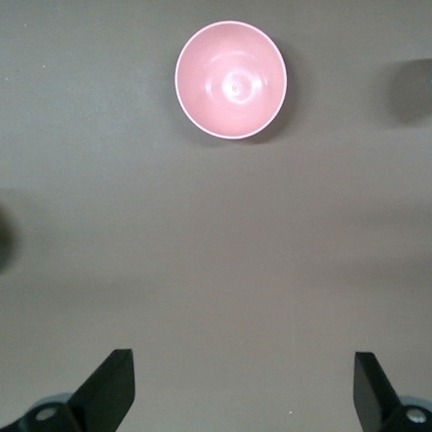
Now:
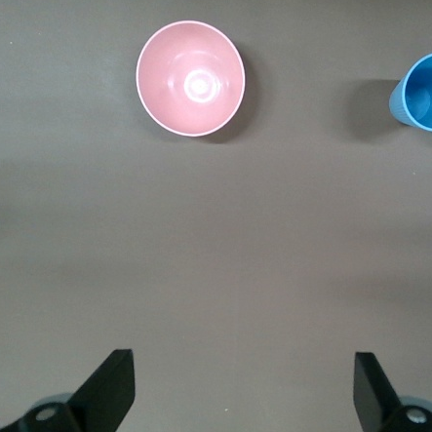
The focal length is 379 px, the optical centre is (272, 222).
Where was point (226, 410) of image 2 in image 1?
[290, 412]
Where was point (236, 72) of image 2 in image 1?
[275, 69]
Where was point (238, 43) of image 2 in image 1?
[273, 38]
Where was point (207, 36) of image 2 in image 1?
[242, 35]
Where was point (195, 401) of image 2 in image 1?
[258, 406]
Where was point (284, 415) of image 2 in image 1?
[349, 413]
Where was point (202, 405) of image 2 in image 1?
[265, 410]
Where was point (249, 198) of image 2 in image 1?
[296, 195]
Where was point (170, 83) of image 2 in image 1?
[207, 87]
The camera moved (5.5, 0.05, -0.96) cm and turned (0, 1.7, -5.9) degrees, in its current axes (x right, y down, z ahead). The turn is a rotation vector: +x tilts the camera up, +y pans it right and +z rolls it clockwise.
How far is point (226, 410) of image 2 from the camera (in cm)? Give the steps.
Same point in image 1: (290, 412)
Lens distortion: small
Corrected for the turn = (290, 412) rotated by (0, -1.7, 5.9) degrees = (259, 412)
Disparity in x = 259 - 226 = 33 px
Pixels from centre = 259 - 272 = -13 px
Depth = (focal length * move right - pixels from centre * move ahead) / disparity = (379 * 5.5 - (-13) * (-0.96)) / 33 = (2084.5 - 12.48) / 33 = 2072.02 / 33 = 62.8 cm
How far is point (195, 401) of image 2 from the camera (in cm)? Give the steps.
Same point in image 1: (258, 406)
Lens distortion: small
Corrected for the turn = (258, 406) rotated by (0, -1.7, 5.9) degrees = (228, 403)
Disparity in x = 228 - 195 = 33 px
Pixels from centre = 228 - 272 = -44 px
Depth = (focal length * move right - pixels from centre * move ahead) / disparity = (379 * 5.5 - (-44) * (-0.96)) / 33 = (2084.5 - 42.24) / 33 = 2042.26 / 33 = 61.9 cm
